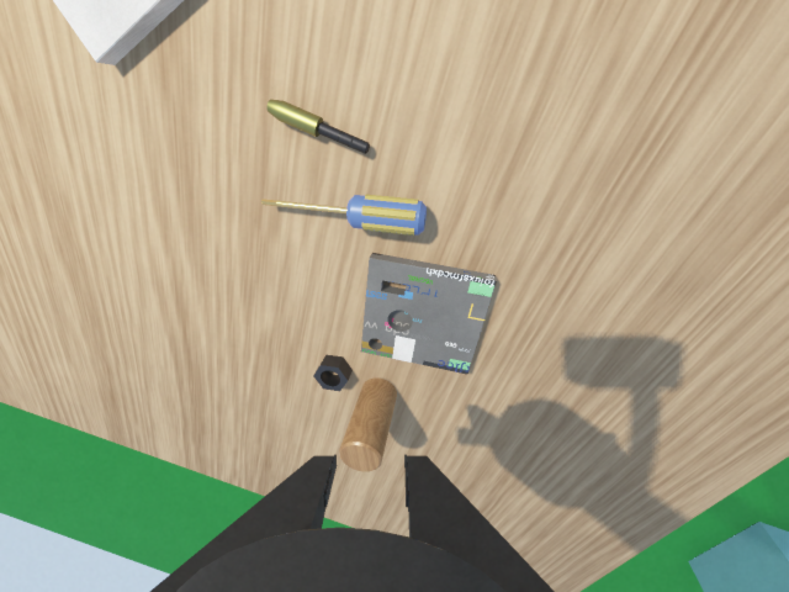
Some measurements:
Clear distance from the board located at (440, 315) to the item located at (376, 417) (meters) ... 0.030
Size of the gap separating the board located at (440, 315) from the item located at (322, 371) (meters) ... 0.023
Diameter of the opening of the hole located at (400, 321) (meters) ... 0.018
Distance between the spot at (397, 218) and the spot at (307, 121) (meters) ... 0.072
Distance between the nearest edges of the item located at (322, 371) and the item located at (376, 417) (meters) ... 0.014
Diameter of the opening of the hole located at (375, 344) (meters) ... 0.011
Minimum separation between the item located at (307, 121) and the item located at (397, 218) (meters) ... 0.022
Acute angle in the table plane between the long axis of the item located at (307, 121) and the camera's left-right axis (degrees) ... 21
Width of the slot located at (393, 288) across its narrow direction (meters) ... 0.008
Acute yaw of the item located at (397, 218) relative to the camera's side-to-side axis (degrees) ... 3
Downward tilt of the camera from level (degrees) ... 60
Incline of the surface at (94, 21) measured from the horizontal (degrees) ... 0
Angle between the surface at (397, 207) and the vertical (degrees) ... 40
